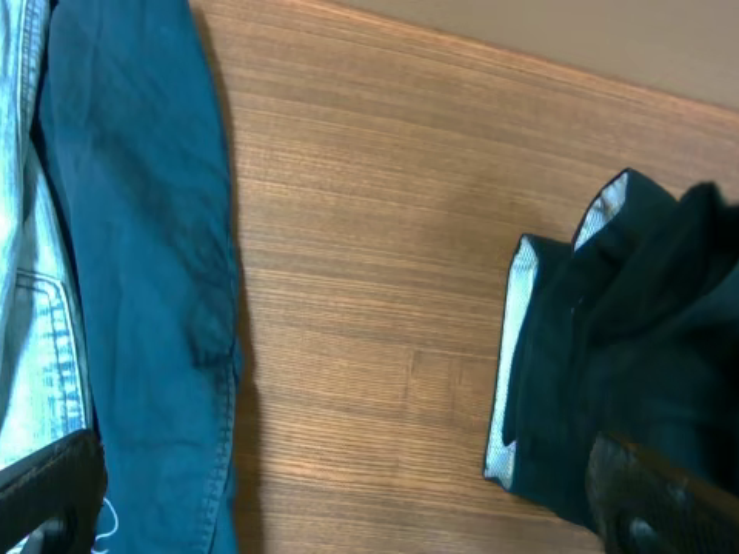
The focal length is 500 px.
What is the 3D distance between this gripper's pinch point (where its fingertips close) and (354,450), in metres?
0.255

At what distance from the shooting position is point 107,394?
263mm

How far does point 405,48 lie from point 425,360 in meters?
0.265

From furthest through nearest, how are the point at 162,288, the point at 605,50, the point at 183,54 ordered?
the point at 605,50 > the point at 183,54 > the point at 162,288

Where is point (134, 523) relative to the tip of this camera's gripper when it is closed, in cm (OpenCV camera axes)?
(-11.8, 9.5, 15.8)

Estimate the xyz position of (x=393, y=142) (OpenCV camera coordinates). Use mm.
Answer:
(19, -108, 403)

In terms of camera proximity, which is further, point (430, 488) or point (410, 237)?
point (410, 237)

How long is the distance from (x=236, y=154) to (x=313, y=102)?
0.077 metres

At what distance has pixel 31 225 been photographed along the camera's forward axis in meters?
0.279

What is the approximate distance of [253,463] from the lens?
12.65 inches

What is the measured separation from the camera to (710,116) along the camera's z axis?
478 millimetres

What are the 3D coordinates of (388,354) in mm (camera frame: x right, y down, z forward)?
(13, 55, 358)

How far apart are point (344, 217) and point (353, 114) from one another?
0.090 m

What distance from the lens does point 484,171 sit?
0.413 m

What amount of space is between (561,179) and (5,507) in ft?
1.419

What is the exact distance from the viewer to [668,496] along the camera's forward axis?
0.073 meters

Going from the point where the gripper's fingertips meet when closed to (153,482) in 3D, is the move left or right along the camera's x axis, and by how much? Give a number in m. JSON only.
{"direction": "left", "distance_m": 0.110}

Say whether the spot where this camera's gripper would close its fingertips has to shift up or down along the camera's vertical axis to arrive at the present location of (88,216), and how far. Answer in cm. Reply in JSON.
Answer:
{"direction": "up", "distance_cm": 6.9}

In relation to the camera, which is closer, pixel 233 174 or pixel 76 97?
pixel 76 97

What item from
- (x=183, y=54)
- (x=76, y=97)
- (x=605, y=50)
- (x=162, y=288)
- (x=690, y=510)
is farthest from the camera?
(x=605, y=50)

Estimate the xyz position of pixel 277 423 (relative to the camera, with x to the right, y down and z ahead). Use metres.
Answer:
(-0.061, 0.098, 0.331)

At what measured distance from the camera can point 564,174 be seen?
42.8 centimetres

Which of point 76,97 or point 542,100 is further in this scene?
point 542,100

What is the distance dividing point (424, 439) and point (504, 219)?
0.600ft

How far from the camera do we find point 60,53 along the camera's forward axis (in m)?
0.319

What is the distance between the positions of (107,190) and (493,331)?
0.916ft

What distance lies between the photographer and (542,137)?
434 mm
